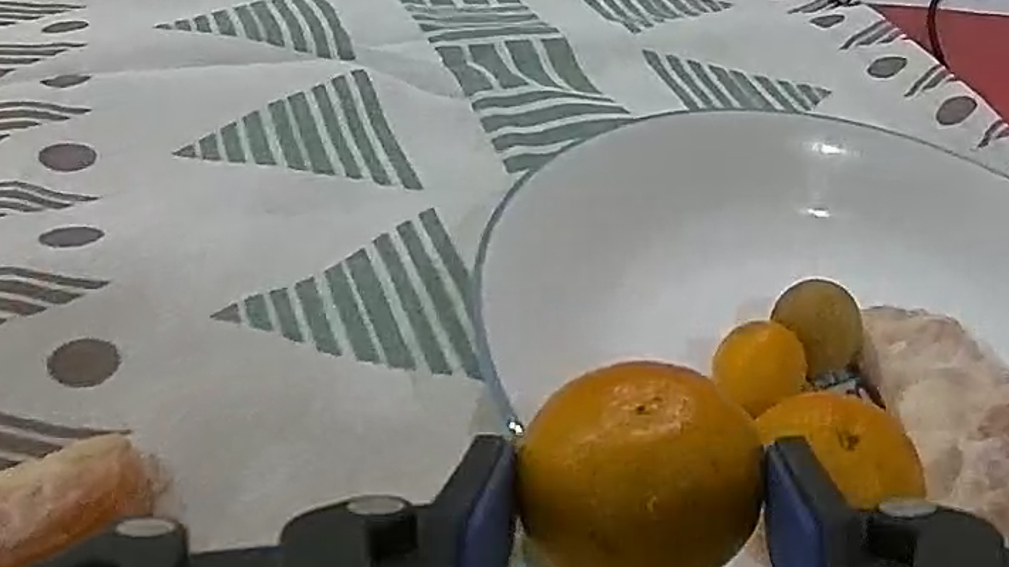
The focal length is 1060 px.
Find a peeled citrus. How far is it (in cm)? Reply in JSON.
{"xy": [955, 414], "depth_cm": 25.3}
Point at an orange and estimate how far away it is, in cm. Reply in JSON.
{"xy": [644, 485], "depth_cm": 13.7}
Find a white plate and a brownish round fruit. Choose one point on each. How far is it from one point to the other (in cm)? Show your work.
White plate: at (941, 173), depth ~ 32.3 cm
Brownish round fruit: at (821, 322), depth ~ 26.6 cm
Offset in the image plane ~ 6.3 cm
Depth offset = 32.3 - 26.6 = 5.7 cm
Straight-line distance = sqrt(offset in the image plane**2 + depth offset**2) = sqrt(6.3**2 + 5.7**2) = 8.5 cm
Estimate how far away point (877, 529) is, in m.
0.106
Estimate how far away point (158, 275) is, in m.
0.256
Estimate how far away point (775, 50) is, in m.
0.453
